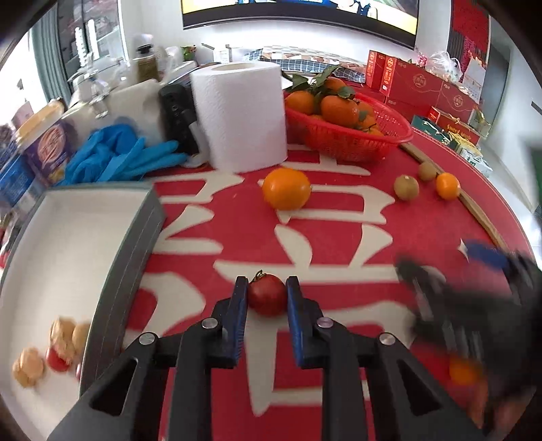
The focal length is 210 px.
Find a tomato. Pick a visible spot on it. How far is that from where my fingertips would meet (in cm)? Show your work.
Where the fingertips would meet: pixel (265, 286), depth ≈ 13.1 cm
Tomato: pixel (268, 294), depth ≈ 10.8 cm
Forward = object depth - fingertip depth = 10.8 - 13.1 = -2.3 cm
Right of the fingertips ≈ 0.1 cm
Down from the fingertips ≈ -0.1 cm
Distance = √(forward² + right² + down²) = √((-2.3)² + 0.1² + (-0.1)²) = 2.3 cm
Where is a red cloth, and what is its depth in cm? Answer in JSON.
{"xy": [338, 237], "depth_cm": 15.2}
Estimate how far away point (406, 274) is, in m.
0.118
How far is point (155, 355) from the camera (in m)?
0.061
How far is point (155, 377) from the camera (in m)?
0.054
